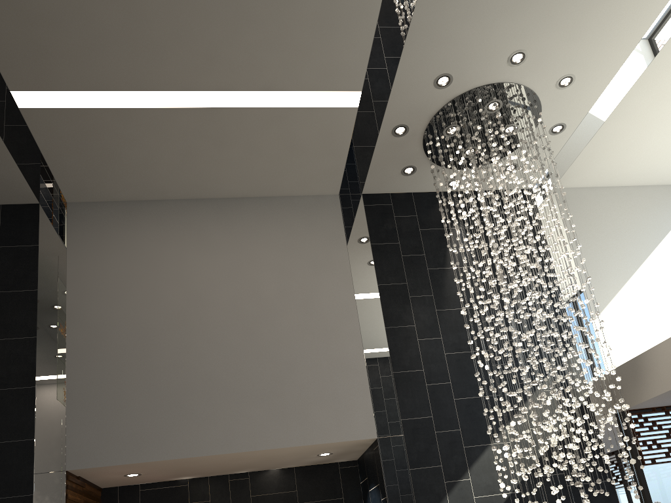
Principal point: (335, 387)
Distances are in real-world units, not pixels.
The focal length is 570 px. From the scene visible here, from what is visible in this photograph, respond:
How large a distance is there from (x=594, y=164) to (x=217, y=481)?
6.23 meters

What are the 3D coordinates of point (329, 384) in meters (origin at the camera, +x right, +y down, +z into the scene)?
(-0.07, -0.03, 6.29)

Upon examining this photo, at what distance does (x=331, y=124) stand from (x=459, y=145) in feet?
5.15

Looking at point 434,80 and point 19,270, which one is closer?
point 434,80

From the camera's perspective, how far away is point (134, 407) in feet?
19.4

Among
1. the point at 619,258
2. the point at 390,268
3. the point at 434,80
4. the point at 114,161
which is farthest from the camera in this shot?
the point at 619,258

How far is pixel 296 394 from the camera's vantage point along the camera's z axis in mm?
6208

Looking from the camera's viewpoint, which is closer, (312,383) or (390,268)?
(312,383)

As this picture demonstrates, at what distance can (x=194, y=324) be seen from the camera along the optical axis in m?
6.30

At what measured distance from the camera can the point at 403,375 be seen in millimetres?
6447

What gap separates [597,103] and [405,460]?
4.42 metres

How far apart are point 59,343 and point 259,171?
2.92 metres

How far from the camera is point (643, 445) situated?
646 centimetres

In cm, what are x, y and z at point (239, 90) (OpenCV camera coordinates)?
(-91, -281, 535)

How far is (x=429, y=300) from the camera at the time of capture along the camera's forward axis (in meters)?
6.79

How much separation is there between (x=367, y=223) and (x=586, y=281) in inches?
111

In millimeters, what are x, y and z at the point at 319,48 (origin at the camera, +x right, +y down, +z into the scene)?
(-143, -3019, 5029)

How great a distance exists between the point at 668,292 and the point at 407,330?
3568mm

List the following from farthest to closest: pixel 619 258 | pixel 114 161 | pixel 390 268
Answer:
1. pixel 619 258
2. pixel 390 268
3. pixel 114 161

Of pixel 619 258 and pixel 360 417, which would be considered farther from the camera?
pixel 619 258

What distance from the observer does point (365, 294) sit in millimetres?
6705

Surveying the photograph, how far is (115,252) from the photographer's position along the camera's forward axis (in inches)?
253

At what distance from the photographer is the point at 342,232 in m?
6.92
